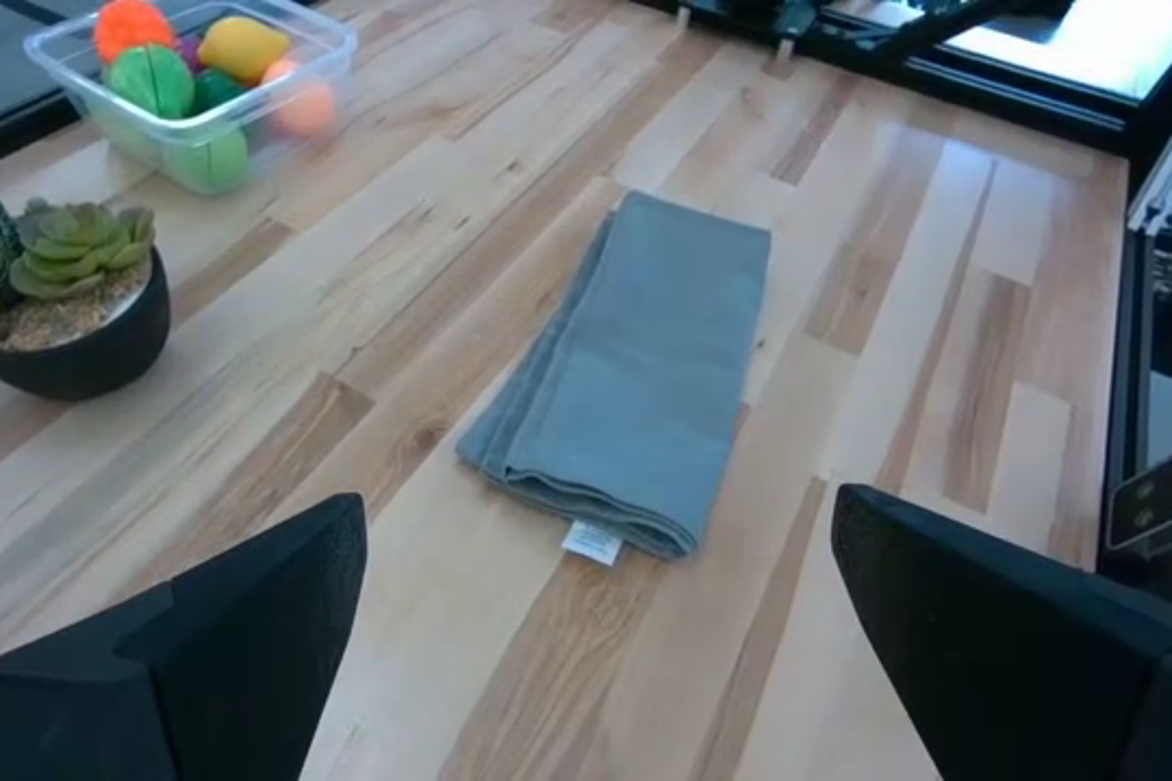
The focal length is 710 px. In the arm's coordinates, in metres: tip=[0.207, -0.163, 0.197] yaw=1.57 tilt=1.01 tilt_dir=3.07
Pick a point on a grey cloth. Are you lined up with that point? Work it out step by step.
Grey cloth: pixel (600, 437)
Where the gripper would land if it went straight down: (497, 775)
Offset right in the image ≈ 0.046 m
Offset up in the image ≈ 0.151 m
Image right, in the arm's axes = (cos(yaw), sin(yaw)) = (cos(1.57), sin(1.57)) = (0.001, 1.000)
Image up, in the arm's axes = (-sin(yaw), cos(yaw)) = (-1.000, 0.001)
Move = offset right × image right + offset up × image up = 0.046 × (0.001, 1.000) + 0.151 × (-1.000, 0.001) = (-0.151, 0.046) m
Target = tip + move = (0.207, -0.163) + (-0.151, 0.046) = (0.056, -0.117) m
Length of the move = √((-0.151)² + 0.046²) = 0.158 m
Lined up (within 0.02 m)? 0.158 ≥ 0.02, so no
